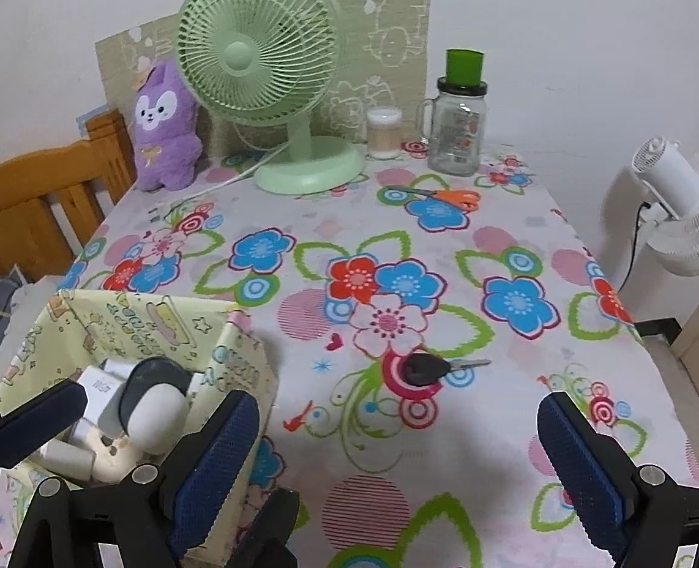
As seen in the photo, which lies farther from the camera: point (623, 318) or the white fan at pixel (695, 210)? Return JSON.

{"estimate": "white fan at pixel (695, 210)"}

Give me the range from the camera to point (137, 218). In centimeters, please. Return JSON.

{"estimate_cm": 52.0}

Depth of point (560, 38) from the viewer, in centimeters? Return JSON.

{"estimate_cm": 47.7}

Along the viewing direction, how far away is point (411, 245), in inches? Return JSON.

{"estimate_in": 16.4}

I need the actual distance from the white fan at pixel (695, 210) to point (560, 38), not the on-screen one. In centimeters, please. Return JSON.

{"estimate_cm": 40.4}

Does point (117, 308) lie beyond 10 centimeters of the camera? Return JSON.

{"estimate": true}

